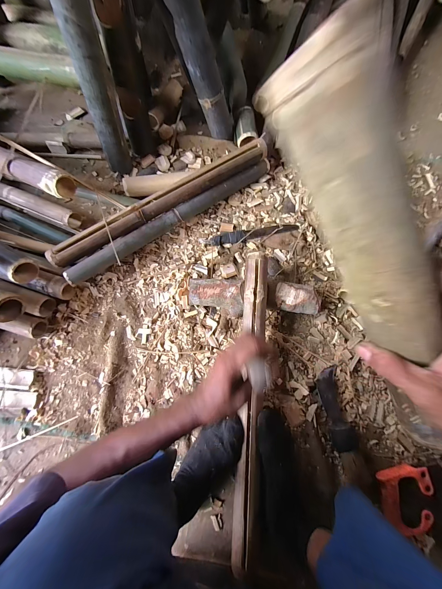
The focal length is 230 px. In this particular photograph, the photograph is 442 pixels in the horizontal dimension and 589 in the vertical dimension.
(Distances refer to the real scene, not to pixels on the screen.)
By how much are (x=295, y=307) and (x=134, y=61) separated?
72.9cm

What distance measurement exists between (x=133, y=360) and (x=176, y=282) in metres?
0.233

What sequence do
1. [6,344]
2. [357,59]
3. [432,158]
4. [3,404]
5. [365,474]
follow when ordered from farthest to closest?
1. [432,158]
2. [6,344]
3. [3,404]
4. [365,474]
5. [357,59]

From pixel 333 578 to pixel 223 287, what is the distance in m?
0.481

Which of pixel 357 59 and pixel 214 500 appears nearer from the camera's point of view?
pixel 357 59

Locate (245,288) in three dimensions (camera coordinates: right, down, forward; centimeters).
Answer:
(5.9, -1.6, 55.2)

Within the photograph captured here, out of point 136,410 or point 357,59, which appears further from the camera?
point 136,410

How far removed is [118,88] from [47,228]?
441 millimetres

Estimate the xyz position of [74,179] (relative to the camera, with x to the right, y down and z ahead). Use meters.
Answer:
(-0.375, -0.293, 0.581)

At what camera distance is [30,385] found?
559mm

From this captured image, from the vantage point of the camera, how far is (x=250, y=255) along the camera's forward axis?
554mm

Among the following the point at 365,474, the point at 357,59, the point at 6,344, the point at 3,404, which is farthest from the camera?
the point at 6,344

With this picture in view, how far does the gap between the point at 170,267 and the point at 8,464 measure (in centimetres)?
59.3

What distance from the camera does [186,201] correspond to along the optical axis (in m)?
0.630

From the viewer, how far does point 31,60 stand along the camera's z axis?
0.541 metres

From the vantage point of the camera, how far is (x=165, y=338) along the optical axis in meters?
0.600

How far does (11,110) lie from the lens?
83.9 centimetres

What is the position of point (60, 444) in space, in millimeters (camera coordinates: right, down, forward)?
(-374, 349, 530)

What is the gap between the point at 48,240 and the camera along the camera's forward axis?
69.9cm

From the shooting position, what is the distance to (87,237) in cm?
56.6

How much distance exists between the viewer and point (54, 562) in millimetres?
136

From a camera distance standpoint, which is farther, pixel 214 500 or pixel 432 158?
pixel 432 158

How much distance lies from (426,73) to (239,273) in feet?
3.363
